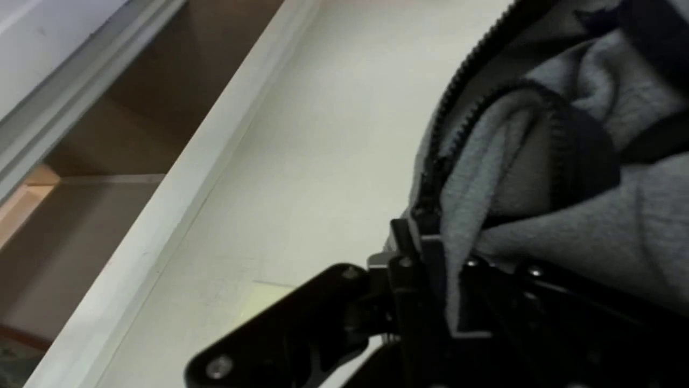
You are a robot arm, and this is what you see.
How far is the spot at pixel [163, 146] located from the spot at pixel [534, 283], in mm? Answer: That's roughly 2437mm.
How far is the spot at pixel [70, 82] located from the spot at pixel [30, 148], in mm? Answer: That's roughly 248mm.
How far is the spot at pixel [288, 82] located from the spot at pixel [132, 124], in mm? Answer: That's roughly 1906mm.
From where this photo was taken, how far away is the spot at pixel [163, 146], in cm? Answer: The depth is 226cm.
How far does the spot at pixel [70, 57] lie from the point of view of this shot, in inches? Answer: It's 50in away.
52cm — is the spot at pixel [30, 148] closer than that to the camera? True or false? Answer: false
